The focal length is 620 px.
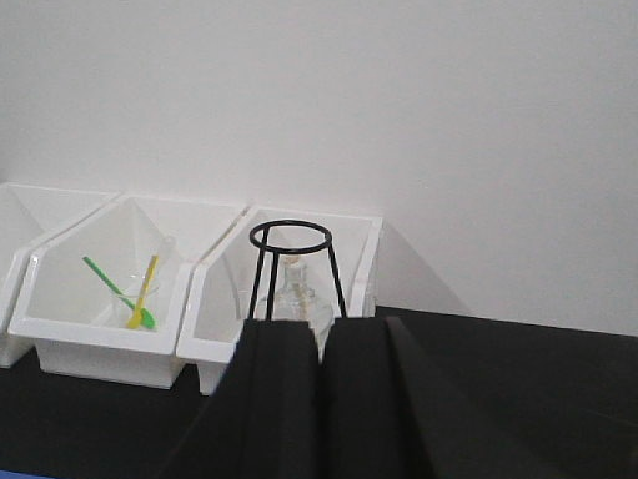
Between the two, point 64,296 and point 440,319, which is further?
point 440,319

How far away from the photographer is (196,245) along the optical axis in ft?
2.426

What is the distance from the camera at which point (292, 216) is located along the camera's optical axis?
712 millimetres

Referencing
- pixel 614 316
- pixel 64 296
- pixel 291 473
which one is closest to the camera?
pixel 291 473

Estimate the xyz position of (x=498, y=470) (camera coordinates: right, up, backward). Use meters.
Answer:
(0.020, -0.026, -0.072)

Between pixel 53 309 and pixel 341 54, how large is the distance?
38.8cm

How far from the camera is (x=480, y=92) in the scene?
2.109ft

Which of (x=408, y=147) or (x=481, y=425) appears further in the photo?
(x=408, y=147)

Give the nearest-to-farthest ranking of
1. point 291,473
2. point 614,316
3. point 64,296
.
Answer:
point 291,473 < point 64,296 < point 614,316

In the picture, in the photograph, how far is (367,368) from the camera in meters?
0.100

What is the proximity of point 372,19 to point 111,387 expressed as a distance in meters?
0.445

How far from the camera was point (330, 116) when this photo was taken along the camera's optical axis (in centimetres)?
67.9

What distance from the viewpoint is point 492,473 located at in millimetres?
72

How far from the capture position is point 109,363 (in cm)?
57.4

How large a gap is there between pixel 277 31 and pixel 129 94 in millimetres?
192

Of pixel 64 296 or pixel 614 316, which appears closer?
pixel 64 296

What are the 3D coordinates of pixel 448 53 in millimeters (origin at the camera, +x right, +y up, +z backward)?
(136, 195, -634)

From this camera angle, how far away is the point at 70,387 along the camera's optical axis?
575mm

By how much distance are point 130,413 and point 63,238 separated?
0.614 ft

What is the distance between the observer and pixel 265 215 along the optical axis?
2.333 feet

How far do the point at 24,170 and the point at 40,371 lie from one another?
292 mm

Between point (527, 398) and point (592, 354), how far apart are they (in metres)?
0.121

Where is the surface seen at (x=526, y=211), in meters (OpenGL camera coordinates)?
(0.227, 0.031, -0.678)
